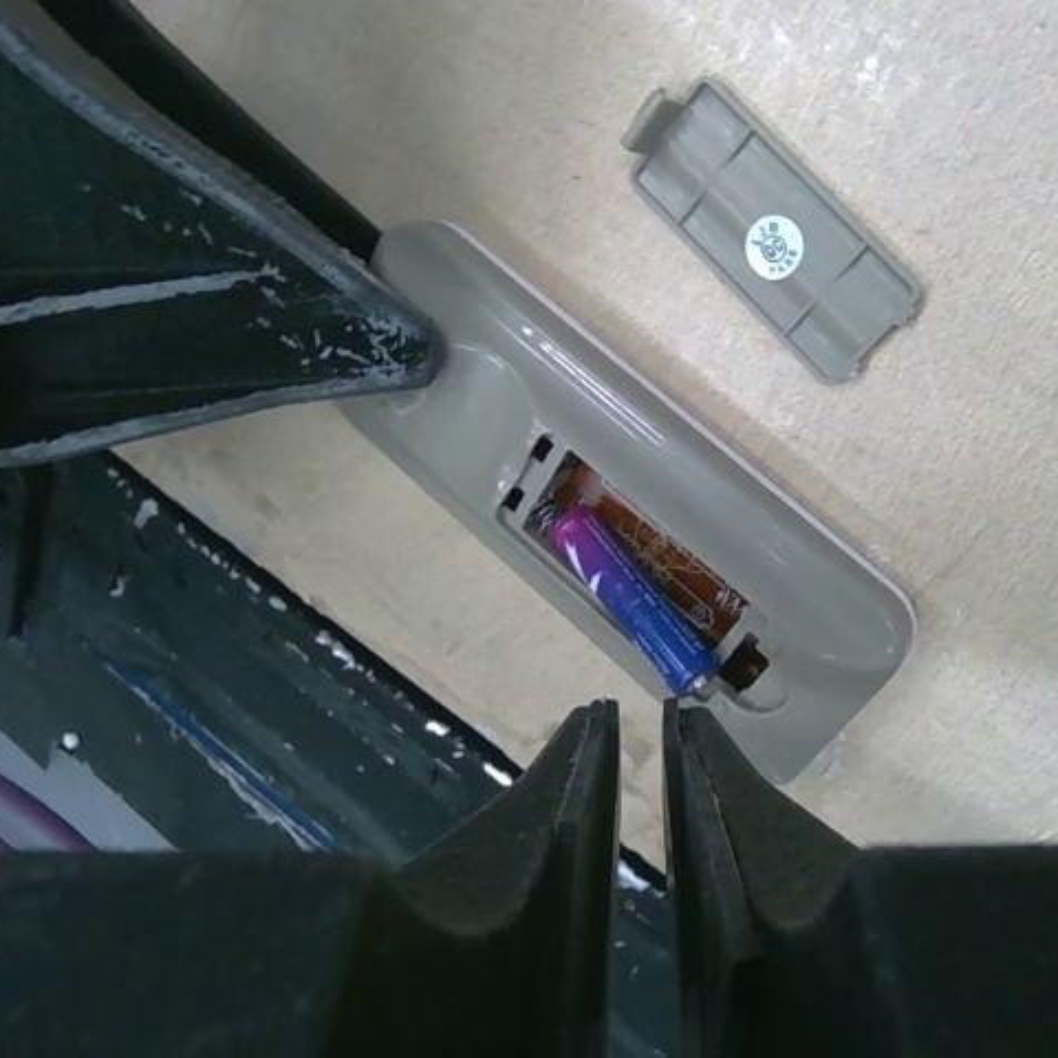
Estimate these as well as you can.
What gripper opening do I need for the small grey lid?
A: 48 mm
B: 12 mm
C: 24 mm
D: 6 mm
Answer: C: 24 mm
Need the small grey lid's length.
A: 27 mm
B: 59 mm
C: 40 mm
Answer: B: 59 mm
